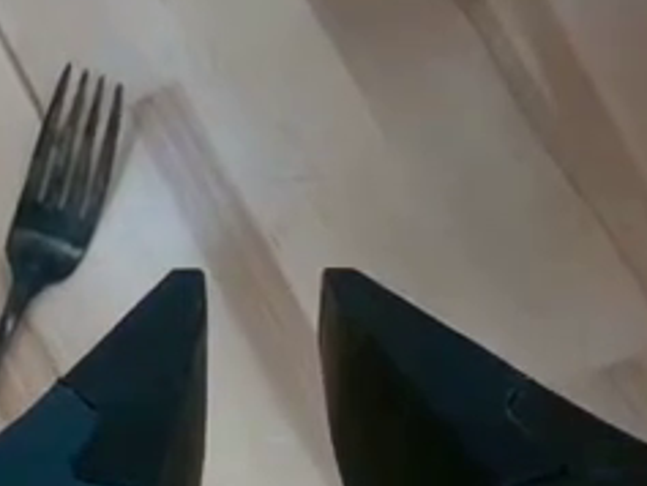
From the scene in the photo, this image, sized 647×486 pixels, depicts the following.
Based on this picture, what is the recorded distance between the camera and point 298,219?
0.26 m

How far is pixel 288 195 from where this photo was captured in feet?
0.86

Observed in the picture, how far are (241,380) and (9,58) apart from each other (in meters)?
0.12

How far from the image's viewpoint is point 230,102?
26.0 cm

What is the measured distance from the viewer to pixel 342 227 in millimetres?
261

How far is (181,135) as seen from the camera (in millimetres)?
261

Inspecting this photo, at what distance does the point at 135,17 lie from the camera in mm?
259

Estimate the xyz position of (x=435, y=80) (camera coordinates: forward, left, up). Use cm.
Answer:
(25.7, -3.1, 4.6)

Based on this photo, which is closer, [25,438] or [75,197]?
[25,438]

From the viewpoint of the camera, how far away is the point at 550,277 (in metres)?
0.26

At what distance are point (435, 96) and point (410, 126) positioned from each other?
0.035 feet

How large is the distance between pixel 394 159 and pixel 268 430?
86mm

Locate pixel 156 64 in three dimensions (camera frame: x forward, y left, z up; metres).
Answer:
(0.260, 0.050, 0.053)

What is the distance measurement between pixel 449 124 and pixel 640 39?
0.06 m

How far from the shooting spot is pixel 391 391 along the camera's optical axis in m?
0.09

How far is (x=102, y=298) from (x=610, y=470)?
21.6cm

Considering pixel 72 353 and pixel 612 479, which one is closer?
pixel 612 479

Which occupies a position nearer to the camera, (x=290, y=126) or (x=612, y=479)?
(x=612, y=479)

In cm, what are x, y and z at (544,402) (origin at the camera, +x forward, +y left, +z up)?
(7.7, -1.8, -1.3)

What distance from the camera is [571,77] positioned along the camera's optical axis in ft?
0.84

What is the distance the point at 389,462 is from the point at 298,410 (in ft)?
0.59
